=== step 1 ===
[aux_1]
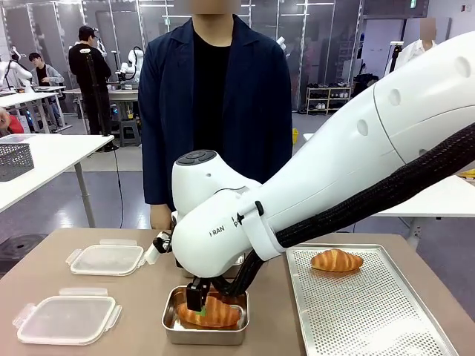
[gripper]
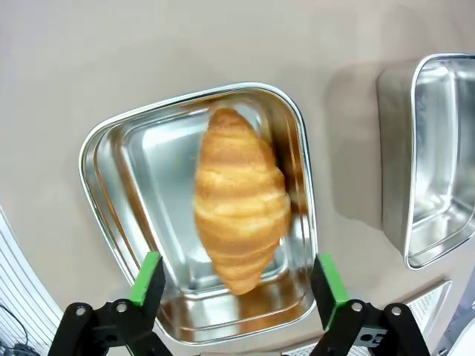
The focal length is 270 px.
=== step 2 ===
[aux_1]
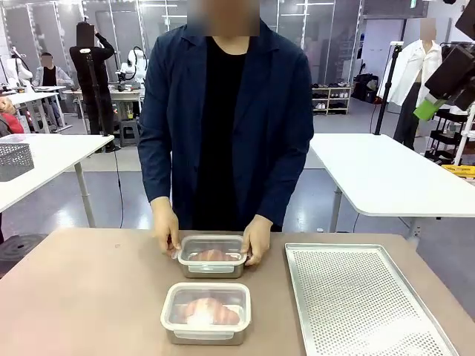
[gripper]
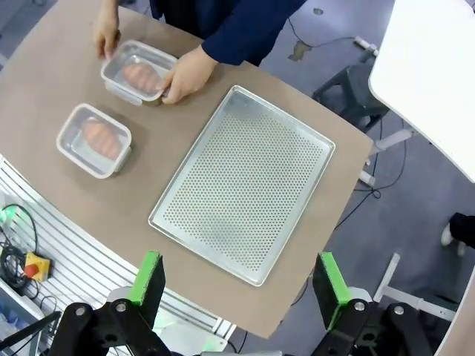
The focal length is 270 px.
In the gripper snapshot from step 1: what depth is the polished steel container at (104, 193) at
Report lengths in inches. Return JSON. {"value_in": 5.9}
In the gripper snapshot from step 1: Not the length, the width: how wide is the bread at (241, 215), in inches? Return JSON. {"value_in": 2.5}
